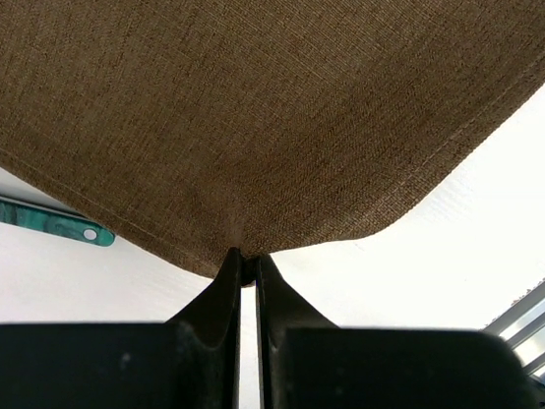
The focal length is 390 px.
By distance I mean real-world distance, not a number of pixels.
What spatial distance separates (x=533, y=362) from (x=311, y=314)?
252 millimetres

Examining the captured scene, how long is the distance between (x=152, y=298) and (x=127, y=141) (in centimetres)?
9.4

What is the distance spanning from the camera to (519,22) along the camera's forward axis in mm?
148

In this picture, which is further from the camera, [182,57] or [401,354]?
[182,57]

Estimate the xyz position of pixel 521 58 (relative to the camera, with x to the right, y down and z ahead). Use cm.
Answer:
(9.5, -5.6, 15.1)

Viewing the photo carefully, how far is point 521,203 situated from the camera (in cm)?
20.2

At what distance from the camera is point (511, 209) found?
20.3cm

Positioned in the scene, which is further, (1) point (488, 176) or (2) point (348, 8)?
(1) point (488, 176)

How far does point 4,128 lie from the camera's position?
0.16 m

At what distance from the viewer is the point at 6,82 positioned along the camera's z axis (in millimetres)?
155

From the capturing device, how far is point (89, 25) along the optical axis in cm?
14.7

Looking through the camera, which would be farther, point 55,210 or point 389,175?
point 55,210

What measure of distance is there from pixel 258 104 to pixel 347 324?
14.4 cm

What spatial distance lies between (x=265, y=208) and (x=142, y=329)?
13.8 cm

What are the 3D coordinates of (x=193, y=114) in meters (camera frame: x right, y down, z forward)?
(-0.034, -0.038, 0.165)

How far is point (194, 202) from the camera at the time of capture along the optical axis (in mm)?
178

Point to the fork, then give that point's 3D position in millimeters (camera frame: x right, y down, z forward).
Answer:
(25, 217), at (-119, 6, 179)

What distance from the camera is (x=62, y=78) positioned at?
0.511 feet
